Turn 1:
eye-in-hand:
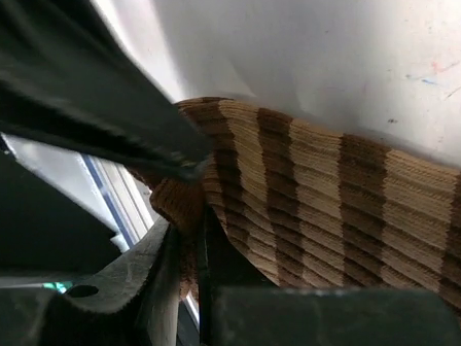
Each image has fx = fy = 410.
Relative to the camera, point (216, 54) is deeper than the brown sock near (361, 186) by 25 millimetres.
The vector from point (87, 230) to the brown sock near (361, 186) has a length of 66 millimetres.
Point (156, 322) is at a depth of 81 millimetres.
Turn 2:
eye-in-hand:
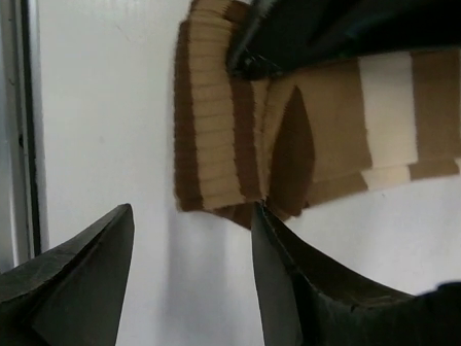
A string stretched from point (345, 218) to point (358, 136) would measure 45 millimetres.
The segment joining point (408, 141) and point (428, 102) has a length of 20 millimetres.
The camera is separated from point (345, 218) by 210 millimetres.
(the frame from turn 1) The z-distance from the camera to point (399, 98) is 81 millimetres.
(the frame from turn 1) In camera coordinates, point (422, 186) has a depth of 81 millimetres.
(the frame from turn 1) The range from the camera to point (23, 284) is 84 millimetres.
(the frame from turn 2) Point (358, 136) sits 190 millimetres from the camera.
